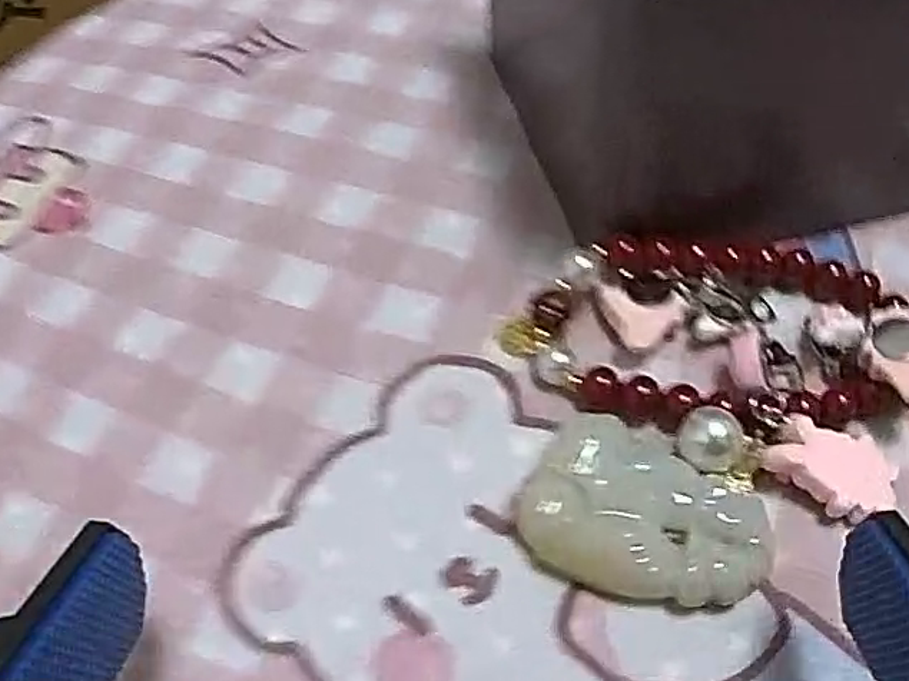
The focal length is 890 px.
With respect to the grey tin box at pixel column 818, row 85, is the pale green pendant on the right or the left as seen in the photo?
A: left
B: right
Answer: A
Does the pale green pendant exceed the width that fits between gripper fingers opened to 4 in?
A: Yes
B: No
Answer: B
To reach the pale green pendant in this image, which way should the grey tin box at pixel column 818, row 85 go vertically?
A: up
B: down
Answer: B
